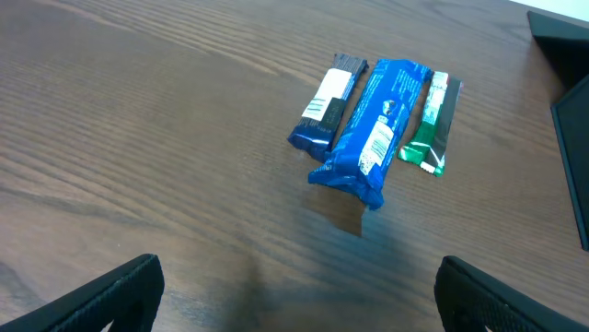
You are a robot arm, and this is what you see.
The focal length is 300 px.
The approach depth from the fingertips to the blue packet located at (352, 171) is about 4 inches.
Counting only the direction the gripper points, the small red-green stick wrapper located at (414, 151) is ahead of the jaw tips by 6 inches.
Relative to the jaws, the side-to-side position of the small red-green stick wrapper located at (414, 151) is 4 inches to the right.
To bring the tool in line with the blue packet located at (352, 171), nudge it right.
